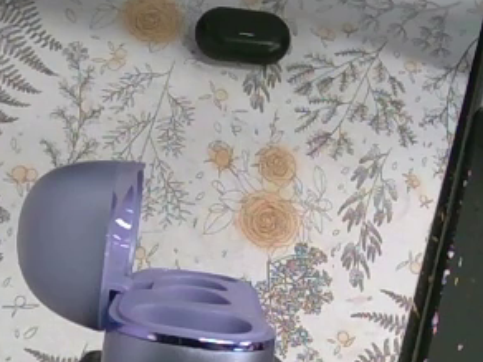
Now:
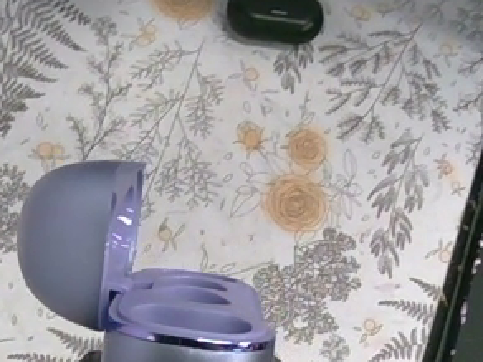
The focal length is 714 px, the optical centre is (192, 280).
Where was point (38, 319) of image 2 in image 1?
[15, 340]
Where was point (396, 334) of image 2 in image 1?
[369, 345]
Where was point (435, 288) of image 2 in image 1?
[406, 299]
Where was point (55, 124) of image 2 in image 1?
[29, 148]
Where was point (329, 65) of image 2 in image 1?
[297, 84]
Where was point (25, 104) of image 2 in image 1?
out of view
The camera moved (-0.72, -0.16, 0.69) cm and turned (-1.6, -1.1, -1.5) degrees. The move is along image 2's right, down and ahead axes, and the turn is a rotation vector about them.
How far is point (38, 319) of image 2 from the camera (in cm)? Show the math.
Match in image 1: (15, 340)
Lens distortion: small
Corrected for the turn = (15, 340) rotated by (1.6, 1.1, 1.5) degrees = (29, 315)
Shift in x = 29 - 38 = -9 px, too small to triangulate
Estimated depth ~ 42.1 cm
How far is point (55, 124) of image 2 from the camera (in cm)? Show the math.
Match in image 1: (29, 148)
Lens distortion: small
Corrected for the turn = (29, 148) rotated by (1.6, 1.1, 1.5) degrees = (46, 124)
Shift in x = 46 - 55 = -9 px, too small to triangulate
Estimated depth ~ 45.9 cm
